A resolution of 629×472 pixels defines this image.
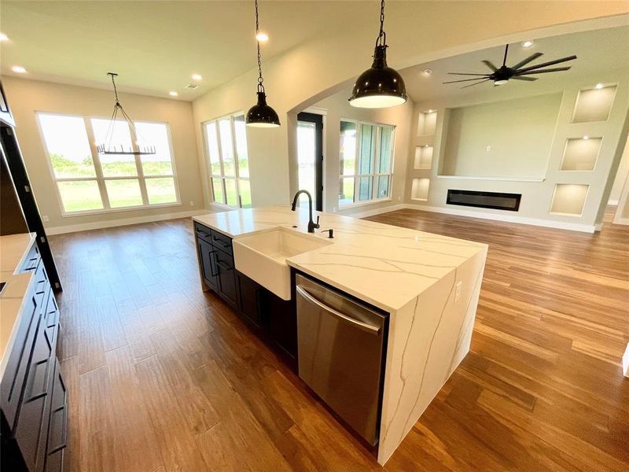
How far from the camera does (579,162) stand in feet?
17.8

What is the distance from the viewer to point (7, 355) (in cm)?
81

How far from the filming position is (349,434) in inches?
55.0

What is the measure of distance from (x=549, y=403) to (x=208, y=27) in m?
4.83

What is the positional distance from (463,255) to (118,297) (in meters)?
3.45

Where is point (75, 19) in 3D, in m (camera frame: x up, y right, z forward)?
(2.48, -2.73, 2.83)

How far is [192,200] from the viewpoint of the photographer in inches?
277

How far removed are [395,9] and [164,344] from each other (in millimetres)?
3793

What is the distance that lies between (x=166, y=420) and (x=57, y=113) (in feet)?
21.8

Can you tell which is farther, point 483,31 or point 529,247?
point 529,247

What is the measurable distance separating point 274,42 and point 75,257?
4.57 m

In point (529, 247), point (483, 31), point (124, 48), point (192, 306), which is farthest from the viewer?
point (529, 247)

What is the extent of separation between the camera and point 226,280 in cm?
233

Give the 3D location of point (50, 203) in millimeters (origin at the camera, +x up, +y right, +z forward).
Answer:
(685, -5542, 5191)

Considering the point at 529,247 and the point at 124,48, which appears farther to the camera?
the point at 529,247

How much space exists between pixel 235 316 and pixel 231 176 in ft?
14.6

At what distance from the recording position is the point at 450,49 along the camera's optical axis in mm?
2270

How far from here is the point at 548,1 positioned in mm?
1780

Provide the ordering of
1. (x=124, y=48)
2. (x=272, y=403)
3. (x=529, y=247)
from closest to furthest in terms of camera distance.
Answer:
1. (x=272, y=403)
2. (x=124, y=48)
3. (x=529, y=247)

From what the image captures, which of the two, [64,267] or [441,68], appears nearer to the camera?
[64,267]

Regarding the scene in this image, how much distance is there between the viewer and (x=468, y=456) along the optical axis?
1286mm

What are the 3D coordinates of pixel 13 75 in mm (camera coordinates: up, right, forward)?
(2901, -5453, 4480)

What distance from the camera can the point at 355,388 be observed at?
125 cm
